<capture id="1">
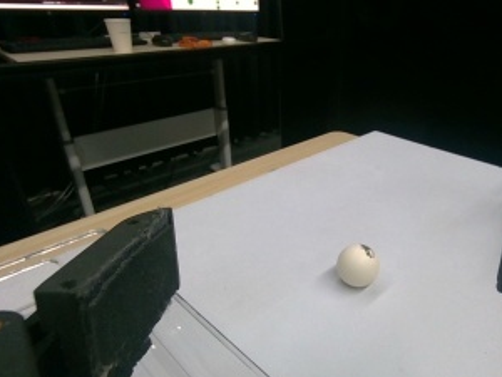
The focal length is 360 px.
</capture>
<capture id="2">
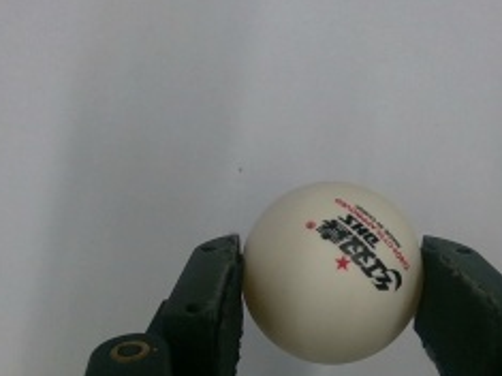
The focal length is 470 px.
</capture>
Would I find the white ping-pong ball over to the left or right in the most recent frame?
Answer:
right
